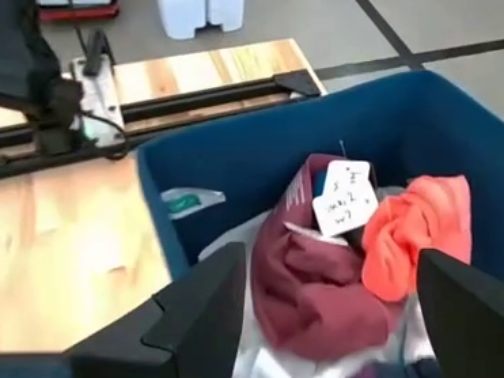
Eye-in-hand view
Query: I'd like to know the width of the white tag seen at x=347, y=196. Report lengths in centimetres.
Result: Approx. 5.1 centimeters.
